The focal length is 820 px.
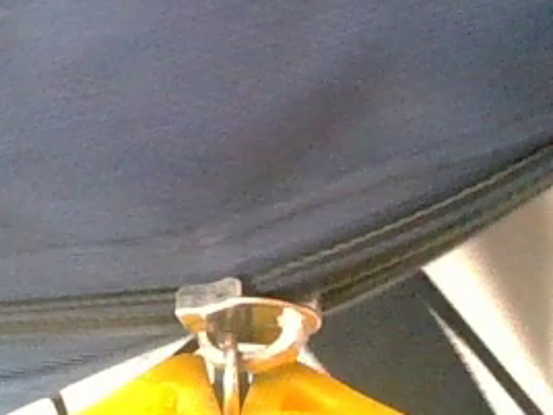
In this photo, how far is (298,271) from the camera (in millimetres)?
99

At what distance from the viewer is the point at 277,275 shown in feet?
0.324

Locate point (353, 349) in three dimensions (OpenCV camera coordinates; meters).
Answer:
(0.018, 0.033, 0.201)

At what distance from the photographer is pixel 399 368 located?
194mm

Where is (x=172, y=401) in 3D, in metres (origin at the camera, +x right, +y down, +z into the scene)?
(-0.010, 0.019, 0.083)

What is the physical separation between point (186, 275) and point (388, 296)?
111 mm

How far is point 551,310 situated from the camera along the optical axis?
0.607 ft

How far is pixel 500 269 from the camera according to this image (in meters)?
0.193

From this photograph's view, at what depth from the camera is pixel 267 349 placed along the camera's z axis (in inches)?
3.72

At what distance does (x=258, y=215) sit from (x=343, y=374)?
0.112 m

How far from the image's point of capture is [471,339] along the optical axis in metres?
0.190

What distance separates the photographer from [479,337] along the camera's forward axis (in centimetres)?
19.0

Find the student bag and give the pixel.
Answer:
(174,21)
